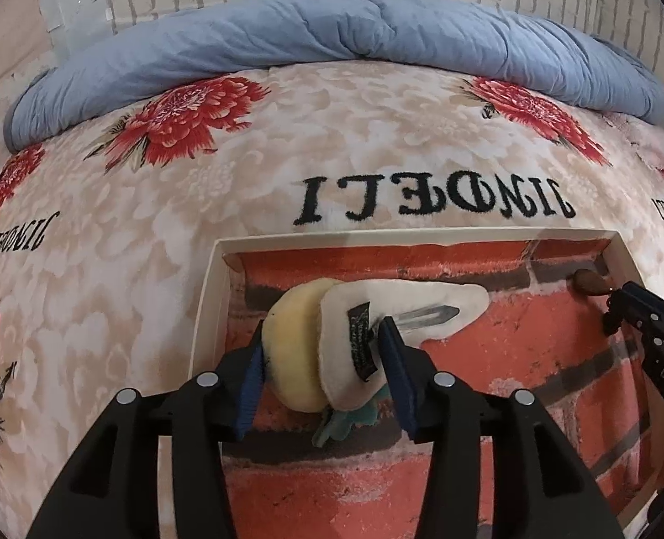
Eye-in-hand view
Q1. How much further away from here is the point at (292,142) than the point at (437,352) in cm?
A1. My estimate is 11.1 cm.

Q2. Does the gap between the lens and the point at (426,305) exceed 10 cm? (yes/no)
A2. Yes.

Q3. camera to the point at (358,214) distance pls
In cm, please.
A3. Estimated at 19.9 cm.

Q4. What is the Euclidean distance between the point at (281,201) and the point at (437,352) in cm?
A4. Around 15.0 cm, point to point.

